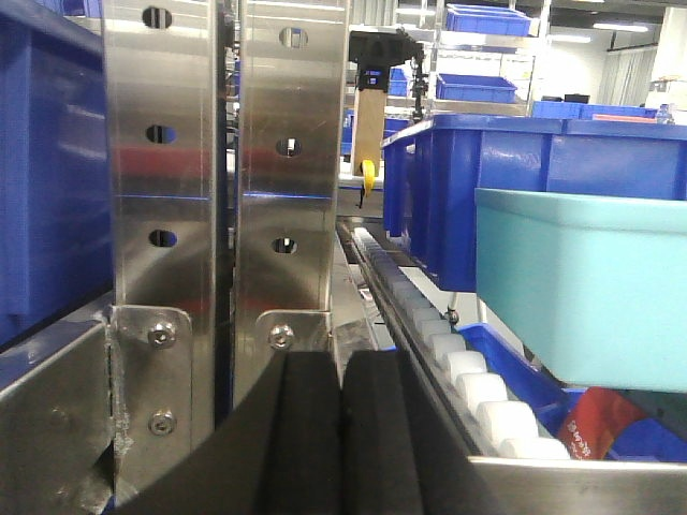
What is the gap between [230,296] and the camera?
277mm

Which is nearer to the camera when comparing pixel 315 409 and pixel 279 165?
pixel 315 409

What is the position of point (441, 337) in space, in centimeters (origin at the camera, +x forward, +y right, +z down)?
(42.8, 9.0, 8.4)

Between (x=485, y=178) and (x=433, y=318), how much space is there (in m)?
0.140

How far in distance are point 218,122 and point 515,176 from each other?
13.16 inches

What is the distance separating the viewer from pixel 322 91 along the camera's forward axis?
0.242 m

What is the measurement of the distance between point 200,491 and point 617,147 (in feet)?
1.684

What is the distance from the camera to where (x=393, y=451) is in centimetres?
8.1

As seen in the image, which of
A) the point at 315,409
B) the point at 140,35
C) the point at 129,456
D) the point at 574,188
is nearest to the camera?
the point at 315,409

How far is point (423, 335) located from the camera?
1.459ft

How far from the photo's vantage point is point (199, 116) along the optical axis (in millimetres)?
238

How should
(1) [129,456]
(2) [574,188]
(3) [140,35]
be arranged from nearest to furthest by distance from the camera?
(3) [140,35], (1) [129,456], (2) [574,188]

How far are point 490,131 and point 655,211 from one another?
222 millimetres

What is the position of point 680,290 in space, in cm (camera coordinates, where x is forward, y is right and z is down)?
(29.3, 19.2, 3.1)

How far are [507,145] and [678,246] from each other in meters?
0.221

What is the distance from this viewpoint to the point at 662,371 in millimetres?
304

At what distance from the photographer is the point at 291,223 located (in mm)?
259

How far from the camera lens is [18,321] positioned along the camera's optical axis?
268 millimetres

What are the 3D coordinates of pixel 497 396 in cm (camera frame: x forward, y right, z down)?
(32.5, 10.2, 9.9)

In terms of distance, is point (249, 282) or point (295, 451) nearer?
point (295, 451)

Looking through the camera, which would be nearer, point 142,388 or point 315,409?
point 315,409

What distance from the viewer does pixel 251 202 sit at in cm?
25.6

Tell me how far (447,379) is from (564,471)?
5.26 inches
